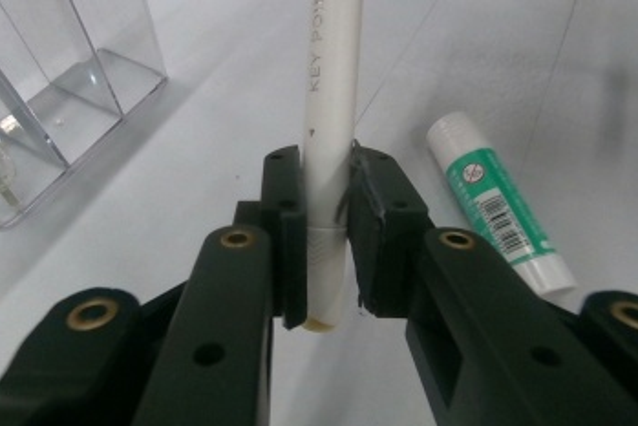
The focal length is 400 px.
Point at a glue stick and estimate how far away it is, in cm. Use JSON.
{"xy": [503, 222], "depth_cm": 16.7}
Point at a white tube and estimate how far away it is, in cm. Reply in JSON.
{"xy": [326, 223], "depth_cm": 11.2}
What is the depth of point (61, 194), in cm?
19.3
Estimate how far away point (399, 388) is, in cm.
15.2
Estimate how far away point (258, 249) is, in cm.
7.7
